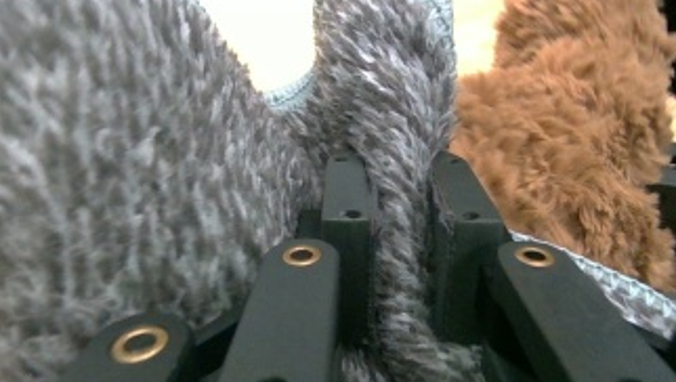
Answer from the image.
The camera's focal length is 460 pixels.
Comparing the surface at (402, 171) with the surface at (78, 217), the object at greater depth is the surface at (402, 171).
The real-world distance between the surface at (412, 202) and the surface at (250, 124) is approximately 0.037 meters.
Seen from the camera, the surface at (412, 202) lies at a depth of 0.096 meters.
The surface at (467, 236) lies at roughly 0.079 meters from the camera.
